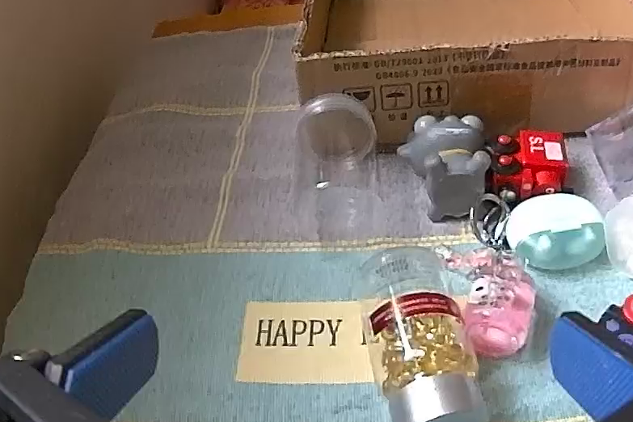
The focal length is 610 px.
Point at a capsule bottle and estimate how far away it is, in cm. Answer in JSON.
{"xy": [428, 359], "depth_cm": 24.5}
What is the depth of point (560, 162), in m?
0.353
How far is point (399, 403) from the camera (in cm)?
23.7
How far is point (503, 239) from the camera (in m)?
0.335
